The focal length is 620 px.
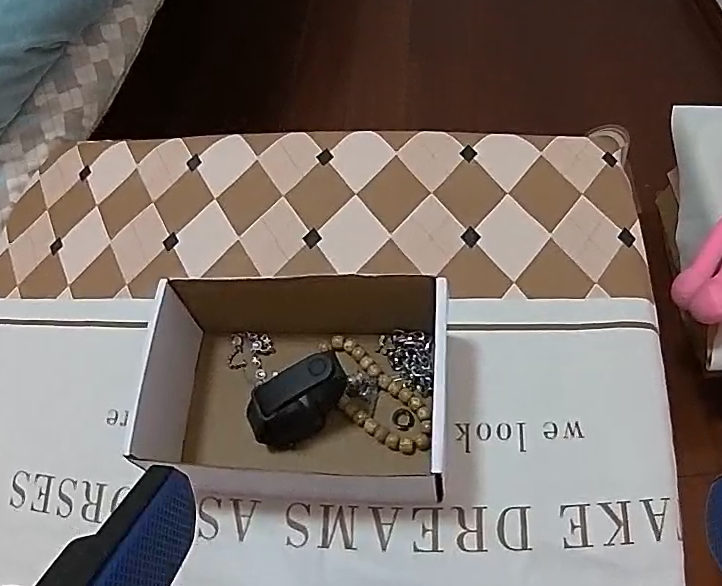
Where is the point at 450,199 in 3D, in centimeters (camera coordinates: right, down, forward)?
(6.9, -7.3, 47.5)

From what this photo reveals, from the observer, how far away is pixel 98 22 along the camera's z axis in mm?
693

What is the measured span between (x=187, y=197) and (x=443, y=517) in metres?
0.333

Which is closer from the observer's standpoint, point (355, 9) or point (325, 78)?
point (325, 78)

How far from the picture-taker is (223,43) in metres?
1.366

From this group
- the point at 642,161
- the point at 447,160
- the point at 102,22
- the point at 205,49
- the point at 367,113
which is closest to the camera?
the point at 447,160

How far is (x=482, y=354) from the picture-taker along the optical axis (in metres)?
0.405

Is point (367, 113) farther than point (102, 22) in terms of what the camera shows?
Yes

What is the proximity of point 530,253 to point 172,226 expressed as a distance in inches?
11.37

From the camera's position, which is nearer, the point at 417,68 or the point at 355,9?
the point at 417,68

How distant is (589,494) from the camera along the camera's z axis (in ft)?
1.135

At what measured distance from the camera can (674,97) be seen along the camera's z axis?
44.20 inches

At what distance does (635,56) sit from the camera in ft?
3.931

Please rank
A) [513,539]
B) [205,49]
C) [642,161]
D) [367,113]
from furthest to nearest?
[205,49] → [367,113] → [642,161] → [513,539]

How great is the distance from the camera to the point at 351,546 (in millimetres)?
351

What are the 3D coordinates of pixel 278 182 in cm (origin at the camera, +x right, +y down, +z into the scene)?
(-7.0, -9.1, 50.5)

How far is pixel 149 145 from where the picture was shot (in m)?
0.551

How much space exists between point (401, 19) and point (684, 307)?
987mm

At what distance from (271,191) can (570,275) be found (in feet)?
0.811

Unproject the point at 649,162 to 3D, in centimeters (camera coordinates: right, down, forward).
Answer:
(53.0, -24.6, 103.9)

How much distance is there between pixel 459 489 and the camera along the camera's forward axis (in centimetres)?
36.1

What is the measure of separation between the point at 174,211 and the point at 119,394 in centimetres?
16.3

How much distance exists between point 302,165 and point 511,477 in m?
0.303
